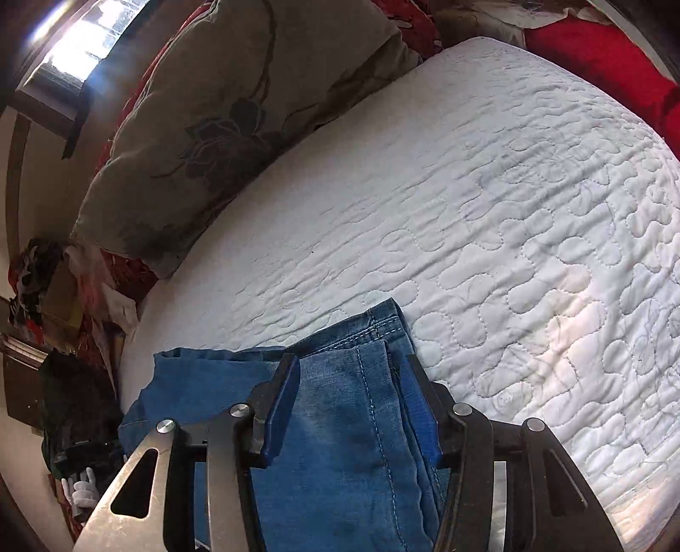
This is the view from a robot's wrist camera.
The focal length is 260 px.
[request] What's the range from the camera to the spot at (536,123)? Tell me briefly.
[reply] Looks like 13.1 centimetres.
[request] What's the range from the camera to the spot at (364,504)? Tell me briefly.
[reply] Looks like 11.4 centimetres.
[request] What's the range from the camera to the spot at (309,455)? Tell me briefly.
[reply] Looks like 14.2 centimetres.
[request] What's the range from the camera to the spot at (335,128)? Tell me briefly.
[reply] Looks like 28.0 centimetres.
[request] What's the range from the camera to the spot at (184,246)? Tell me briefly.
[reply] Looks like 42.0 centimetres.
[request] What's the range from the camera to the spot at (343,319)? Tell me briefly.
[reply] Looks like 16.9 centimetres.
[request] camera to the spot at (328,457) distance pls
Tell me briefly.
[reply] Roughly 13.7 centimetres from the viewpoint.
